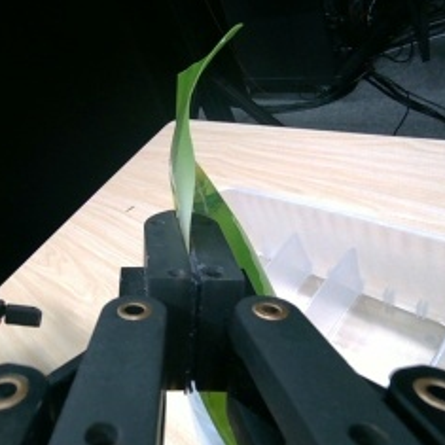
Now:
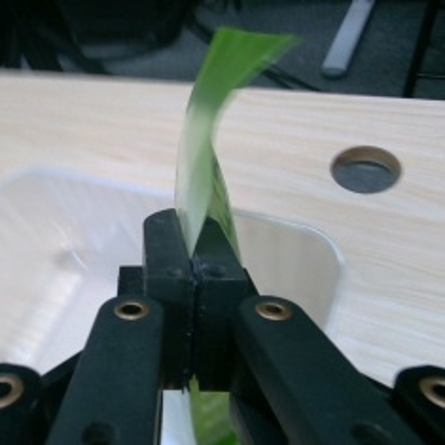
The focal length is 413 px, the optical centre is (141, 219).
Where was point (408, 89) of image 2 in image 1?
out of view
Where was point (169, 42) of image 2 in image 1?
[344, 94]
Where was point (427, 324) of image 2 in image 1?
out of view
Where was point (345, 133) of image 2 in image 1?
out of view
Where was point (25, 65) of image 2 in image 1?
[202, 116]
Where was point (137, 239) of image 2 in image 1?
[307, 248]
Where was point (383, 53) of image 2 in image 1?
out of view
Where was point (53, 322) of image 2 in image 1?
hidden
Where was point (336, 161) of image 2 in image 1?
out of view
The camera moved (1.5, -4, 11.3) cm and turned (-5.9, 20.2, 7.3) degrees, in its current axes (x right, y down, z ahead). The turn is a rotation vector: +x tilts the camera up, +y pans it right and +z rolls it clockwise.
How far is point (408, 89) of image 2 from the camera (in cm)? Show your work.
Match in image 1: out of view, so can't triangulate
Depth ≈ 109.5 cm
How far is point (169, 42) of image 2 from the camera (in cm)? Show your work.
Match in image 1: (344, 94)
Lens distortion: small
Corrected for the turn = (344, 94) rotated by (5.9, -20.2, -7.3) degrees = (170, 45)
Parallax in y = 45 - 42 = 3 px, too small to triangulate
Depth ≈ 158.3 cm
